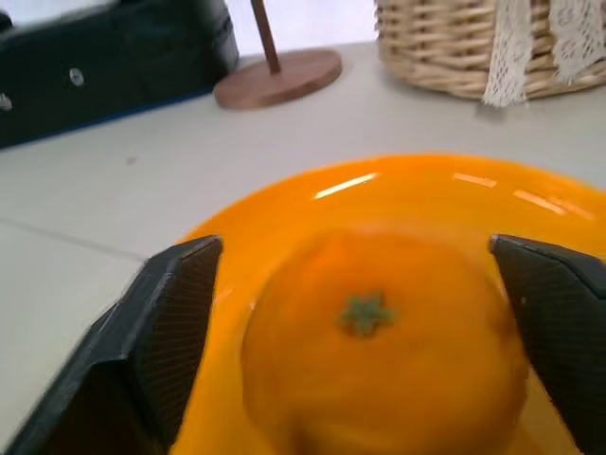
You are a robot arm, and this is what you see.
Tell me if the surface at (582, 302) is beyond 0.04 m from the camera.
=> Yes
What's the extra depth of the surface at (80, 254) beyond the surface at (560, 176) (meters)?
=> 0.071 m
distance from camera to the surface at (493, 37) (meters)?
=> 0.218 m
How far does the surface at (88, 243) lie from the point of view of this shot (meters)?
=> 0.228 m
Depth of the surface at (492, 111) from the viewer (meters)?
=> 0.246 m
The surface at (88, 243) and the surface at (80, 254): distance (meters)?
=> 0.010 m
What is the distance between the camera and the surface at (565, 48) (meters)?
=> 0.229 m
